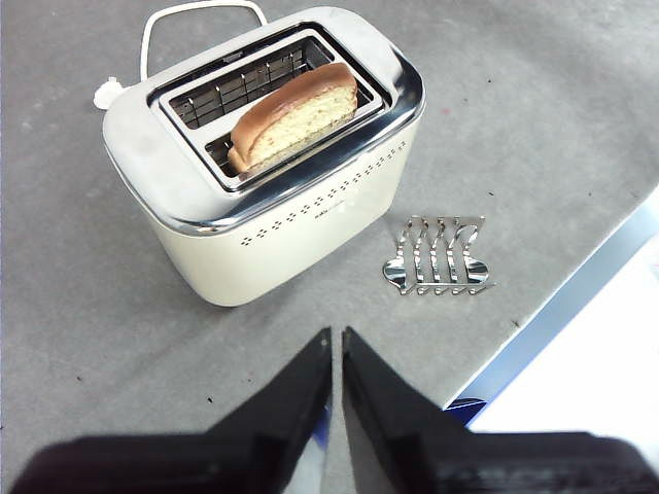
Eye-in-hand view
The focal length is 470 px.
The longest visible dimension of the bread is 10.4 cm.
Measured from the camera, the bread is 32.3 cm away.
